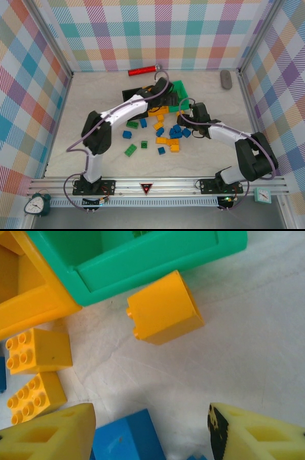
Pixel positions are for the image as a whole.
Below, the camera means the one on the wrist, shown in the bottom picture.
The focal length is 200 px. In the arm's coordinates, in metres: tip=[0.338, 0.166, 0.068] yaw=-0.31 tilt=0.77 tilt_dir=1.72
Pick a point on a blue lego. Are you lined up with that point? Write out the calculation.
Blue lego: pixel (125, 439)
Where the gripper would land if it went straight down: (182, 401)
Offset right in the picture ≈ -0.028 m
Offset up in the picture ≈ -0.021 m
Picture right, in the arm's axes = (cos(yaw), sin(yaw)) = (cos(-0.31), sin(-0.31)) = (0.952, -0.305)
Picture up, in the arm's axes = (-sin(yaw), cos(yaw)) = (0.305, 0.952)
Move = offset right × picture right + offset up × picture up = -0.028 × (0.952, -0.305) + (-0.021) × (0.305, 0.952) = (-0.033, -0.011) m
Target = tip + move = (0.338, 0.166) + (-0.033, -0.011) = (0.305, 0.155) m
Distance to move = √((-0.033)² + (-0.011)²) = 0.035 m
Lined up (within 0.02 m)? 0.035 ≥ 0.02, so no
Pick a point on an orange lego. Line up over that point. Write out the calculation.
Orange lego: pixel (163, 307)
Where the gripper would land if it went straight down: (182, 401)
Offset right in the picture ≈ -0.001 m
Offset up in the picture ≈ 0.059 m
Picture right, in the arm's axes = (cos(yaw), sin(yaw)) = (cos(-0.31), sin(-0.31)) = (0.952, -0.305)
Picture up, in the arm's axes = (-sin(yaw), cos(yaw)) = (0.305, 0.952)
Move = offset right × picture right + offset up × picture up = -0.001 × (0.952, -0.305) + 0.059 × (0.305, 0.952) = (0.017, 0.056) m
Target = tip + move = (0.338, 0.166) + (0.017, 0.056) = (0.355, 0.222) m
Distance to move = √(0.017² + 0.056²) = 0.059 m
Lined up to begin with (within 0.02 m)? 0.059 ≥ 0.02, so no
